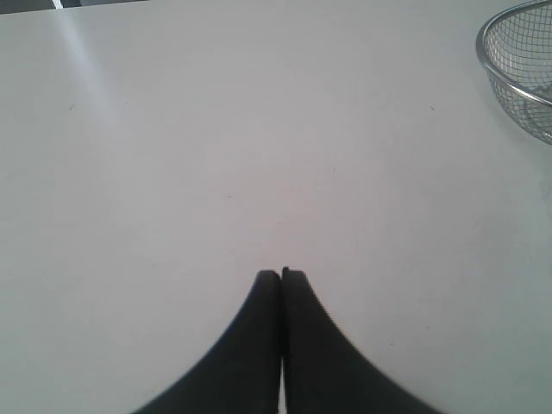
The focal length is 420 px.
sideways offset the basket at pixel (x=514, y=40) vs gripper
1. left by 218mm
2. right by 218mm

2

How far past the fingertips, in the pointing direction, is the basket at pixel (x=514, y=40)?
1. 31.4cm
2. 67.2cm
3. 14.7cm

1

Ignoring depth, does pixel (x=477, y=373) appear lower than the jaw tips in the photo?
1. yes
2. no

1

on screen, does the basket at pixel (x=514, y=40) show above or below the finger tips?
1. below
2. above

2

